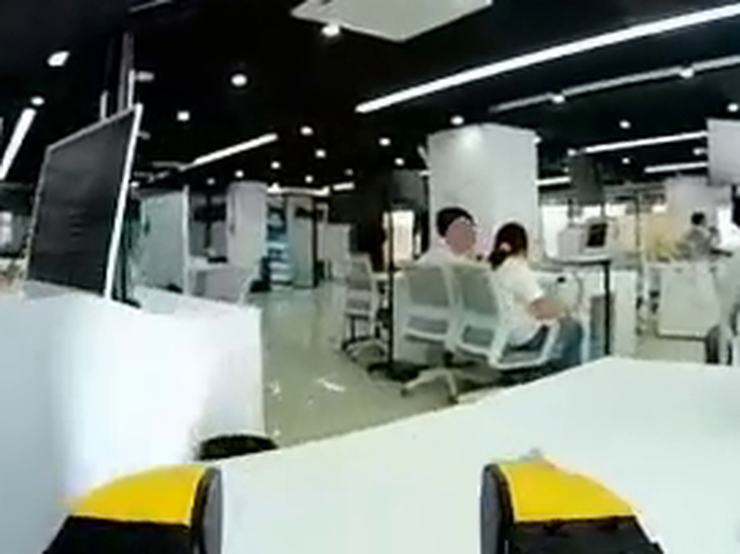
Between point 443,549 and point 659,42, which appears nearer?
point 443,549

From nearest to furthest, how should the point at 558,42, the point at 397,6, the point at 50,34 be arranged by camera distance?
the point at 50,34 < the point at 397,6 < the point at 558,42

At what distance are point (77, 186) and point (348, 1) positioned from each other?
2.999m

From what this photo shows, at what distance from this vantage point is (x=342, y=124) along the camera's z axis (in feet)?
17.369

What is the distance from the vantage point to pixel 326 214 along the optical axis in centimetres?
524.1

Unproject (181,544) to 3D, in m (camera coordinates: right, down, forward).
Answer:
(-0.029, 0.043, 0.081)

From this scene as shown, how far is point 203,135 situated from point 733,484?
5.245 meters

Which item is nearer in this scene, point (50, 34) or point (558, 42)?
point (50, 34)

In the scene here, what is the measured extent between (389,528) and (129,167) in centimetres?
46.8

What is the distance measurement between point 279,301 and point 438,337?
2.028m

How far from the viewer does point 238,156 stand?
5.160 metres

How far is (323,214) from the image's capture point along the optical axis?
5.248 metres

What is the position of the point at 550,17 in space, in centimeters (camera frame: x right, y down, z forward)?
(140.9, -195.6, 393.7)

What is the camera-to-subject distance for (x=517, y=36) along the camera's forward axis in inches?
168.75

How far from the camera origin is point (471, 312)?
3.341 meters

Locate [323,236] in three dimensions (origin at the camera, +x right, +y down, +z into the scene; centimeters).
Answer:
(-42.3, -37.2, 522.9)

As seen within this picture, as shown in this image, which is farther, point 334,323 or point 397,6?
point 334,323

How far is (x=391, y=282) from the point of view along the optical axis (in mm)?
4367

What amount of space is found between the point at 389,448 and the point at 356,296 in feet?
14.516

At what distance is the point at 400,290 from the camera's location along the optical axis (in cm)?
404.5

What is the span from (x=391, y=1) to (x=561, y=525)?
3605mm

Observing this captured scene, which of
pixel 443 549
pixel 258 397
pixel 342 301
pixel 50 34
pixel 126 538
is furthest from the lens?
pixel 342 301

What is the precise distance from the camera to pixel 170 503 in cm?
9.3
